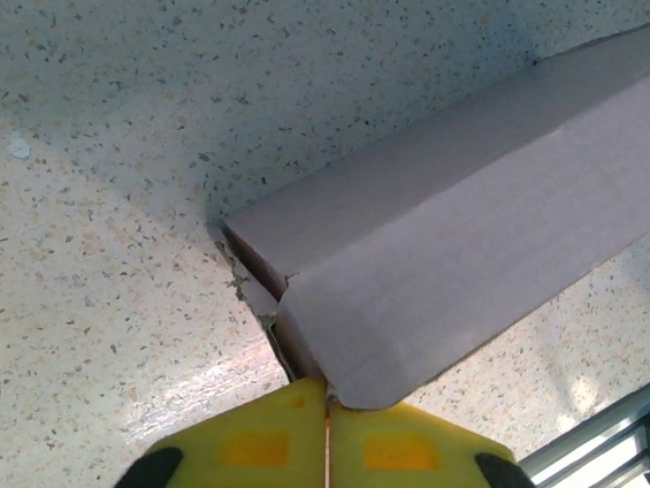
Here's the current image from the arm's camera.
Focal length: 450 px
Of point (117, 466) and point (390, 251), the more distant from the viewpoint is point (117, 466).
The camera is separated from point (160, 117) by 193 millimeters.
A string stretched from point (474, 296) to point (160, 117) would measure 158 millimeters.
